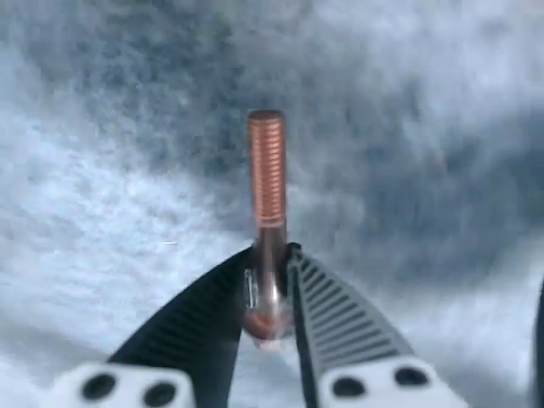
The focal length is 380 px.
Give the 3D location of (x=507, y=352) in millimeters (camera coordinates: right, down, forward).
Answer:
(99, 62, 161)

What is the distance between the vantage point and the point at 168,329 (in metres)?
0.092

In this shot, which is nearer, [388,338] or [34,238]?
[388,338]

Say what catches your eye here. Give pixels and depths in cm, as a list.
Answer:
- bolt (266, 170): 10.6 cm

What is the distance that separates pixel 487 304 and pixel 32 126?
0.178 metres

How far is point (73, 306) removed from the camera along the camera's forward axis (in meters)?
0.206

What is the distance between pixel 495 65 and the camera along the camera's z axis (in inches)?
3.67

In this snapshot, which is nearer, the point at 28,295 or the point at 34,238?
the point at 34,238

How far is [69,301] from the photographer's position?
0.203 metres

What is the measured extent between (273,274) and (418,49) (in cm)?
7.5

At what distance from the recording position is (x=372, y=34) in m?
0.094

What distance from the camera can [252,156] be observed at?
0.106 meters

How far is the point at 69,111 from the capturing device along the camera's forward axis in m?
0.127

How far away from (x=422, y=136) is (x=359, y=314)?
2.08 inches

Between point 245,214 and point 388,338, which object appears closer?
point 388,338

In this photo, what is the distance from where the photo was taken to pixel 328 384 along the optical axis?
7.3cm

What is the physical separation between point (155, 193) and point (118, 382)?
0.082 meters

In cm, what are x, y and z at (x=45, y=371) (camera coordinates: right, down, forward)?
(-15.4, 11.4, 26.2)
